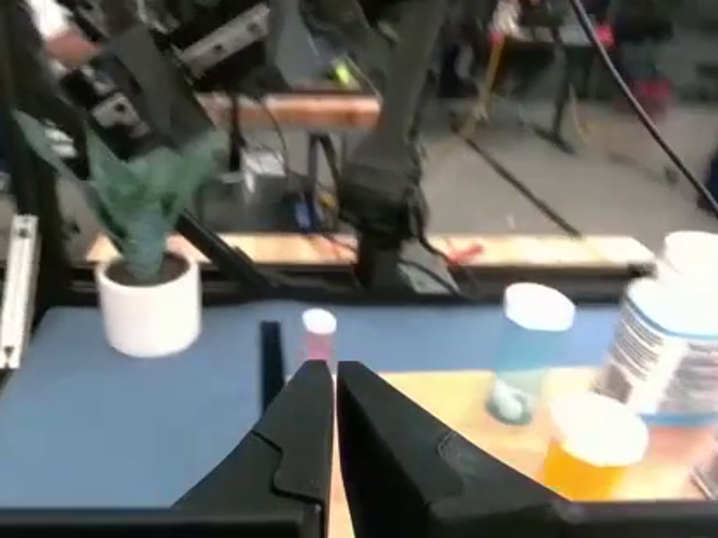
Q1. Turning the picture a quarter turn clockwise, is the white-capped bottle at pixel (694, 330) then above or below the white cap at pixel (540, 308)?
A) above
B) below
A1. B) below

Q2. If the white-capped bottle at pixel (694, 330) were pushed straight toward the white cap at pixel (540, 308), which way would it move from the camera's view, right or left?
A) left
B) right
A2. A) left

